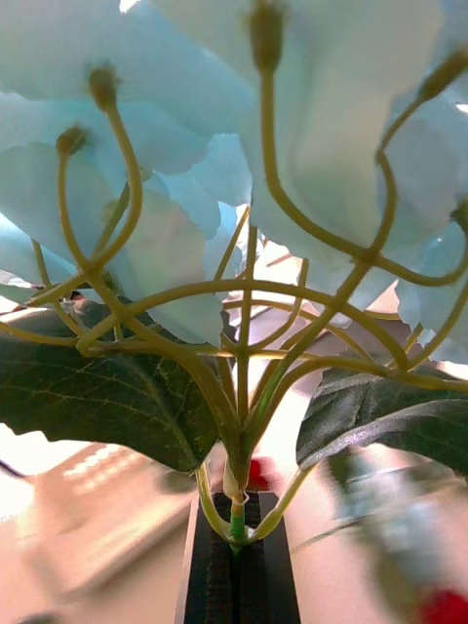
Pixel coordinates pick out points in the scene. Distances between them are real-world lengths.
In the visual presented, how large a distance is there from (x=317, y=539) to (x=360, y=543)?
0.195ft

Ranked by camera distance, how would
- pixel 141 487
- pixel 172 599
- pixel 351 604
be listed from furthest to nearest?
pixel 141 487, pixel 172 599, pixel 351 604

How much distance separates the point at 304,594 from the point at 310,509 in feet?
0.416

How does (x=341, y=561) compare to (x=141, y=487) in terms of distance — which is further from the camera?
(x=141, y=487)

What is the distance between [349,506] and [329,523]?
0.039m

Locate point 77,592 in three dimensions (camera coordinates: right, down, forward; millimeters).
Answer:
(-223, 411, 558)

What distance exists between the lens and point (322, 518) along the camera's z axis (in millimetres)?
561

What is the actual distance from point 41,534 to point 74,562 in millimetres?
76

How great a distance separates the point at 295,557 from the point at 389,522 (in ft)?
0.447

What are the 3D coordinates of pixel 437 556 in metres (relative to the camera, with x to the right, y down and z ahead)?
(0.249, 0.291, 0.454)

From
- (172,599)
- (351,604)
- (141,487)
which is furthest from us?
(141,487)

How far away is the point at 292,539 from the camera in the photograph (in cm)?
54.6

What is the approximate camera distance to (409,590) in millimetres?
431

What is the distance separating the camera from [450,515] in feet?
1.619

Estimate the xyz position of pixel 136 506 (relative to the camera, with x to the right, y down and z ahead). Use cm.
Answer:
(-17.3, 36.4, 71.6)

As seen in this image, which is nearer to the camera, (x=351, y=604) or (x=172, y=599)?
(x=351, y=604)

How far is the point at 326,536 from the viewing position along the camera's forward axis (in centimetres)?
53.0

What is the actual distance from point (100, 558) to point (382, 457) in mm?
494

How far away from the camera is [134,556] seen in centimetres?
61.8

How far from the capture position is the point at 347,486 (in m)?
0.597

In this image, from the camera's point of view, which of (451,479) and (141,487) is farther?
(141,487)

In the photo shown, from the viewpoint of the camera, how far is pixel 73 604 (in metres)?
0.579

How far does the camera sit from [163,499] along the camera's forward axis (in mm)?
708
